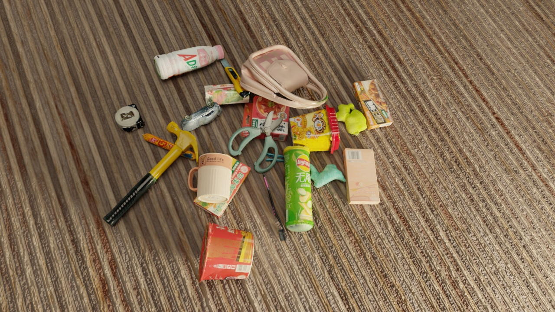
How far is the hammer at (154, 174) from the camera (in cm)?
100.2
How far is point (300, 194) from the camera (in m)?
0.997
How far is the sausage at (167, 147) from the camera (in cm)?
105.9
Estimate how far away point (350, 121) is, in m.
1.146
